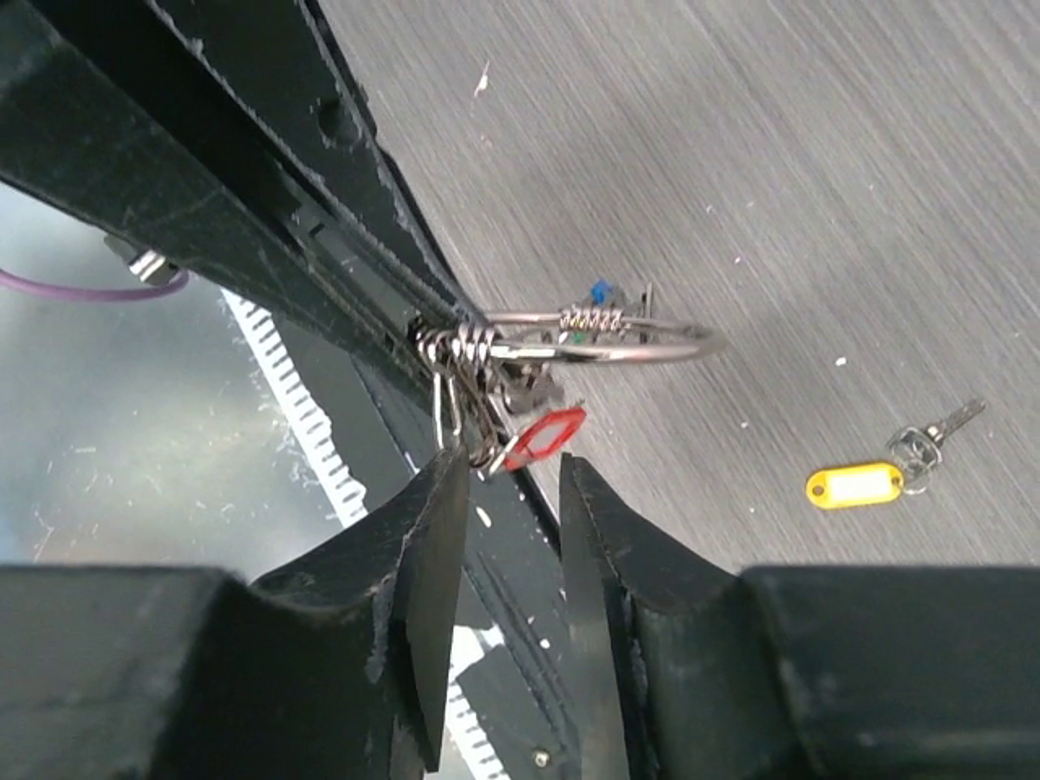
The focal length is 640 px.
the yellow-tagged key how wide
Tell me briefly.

In reality, the yellow-tagged key is 2.2 cm wide.

